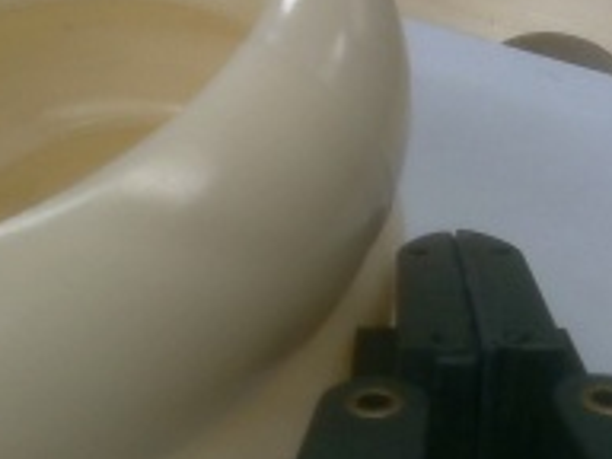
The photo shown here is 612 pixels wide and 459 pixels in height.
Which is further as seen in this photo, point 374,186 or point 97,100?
point 97,100

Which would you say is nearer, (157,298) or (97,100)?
(157,298)

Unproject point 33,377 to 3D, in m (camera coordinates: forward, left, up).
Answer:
(0.069, 0.026, -0.014)

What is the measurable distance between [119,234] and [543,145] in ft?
0.467

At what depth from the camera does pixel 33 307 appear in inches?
2.72

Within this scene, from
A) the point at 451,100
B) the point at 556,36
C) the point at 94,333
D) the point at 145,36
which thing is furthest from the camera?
the point at 556,36

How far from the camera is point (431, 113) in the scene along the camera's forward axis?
0.641 ft

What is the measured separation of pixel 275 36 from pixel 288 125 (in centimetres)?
1.2

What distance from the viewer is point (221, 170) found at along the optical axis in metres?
0.075

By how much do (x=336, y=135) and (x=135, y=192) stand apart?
0.081ft

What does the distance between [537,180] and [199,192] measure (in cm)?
12.6

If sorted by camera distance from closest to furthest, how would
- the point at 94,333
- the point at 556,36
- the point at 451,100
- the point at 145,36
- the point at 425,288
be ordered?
the point at 94,333 < the point at 425,288 < the point at 145,36 < the point at 451,100 < the point at 556,36

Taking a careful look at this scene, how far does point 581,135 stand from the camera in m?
0.185

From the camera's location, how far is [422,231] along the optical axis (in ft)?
0.562

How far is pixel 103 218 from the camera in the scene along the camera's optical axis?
0.234ft

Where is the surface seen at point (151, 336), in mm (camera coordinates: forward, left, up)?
(73, 16, -11)

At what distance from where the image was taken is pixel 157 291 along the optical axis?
7.3cm

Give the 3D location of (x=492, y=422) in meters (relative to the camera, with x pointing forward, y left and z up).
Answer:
(0.077, -0.021, -0.022)

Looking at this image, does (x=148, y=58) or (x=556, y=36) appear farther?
(x=556, y=36)

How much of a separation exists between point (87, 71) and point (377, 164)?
11.7 cm

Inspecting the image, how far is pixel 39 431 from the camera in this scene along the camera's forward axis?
71 millimetres

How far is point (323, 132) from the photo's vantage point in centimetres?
8.2
